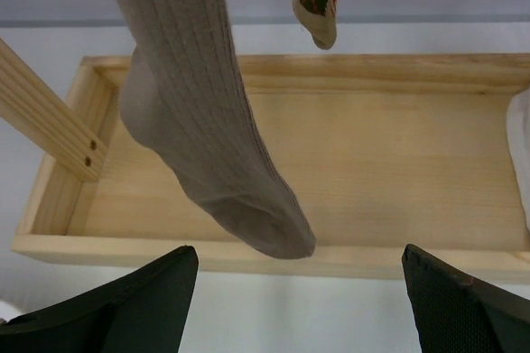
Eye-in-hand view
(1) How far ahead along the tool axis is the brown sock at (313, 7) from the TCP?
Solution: 179 millimeters
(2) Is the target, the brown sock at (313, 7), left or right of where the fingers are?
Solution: Right
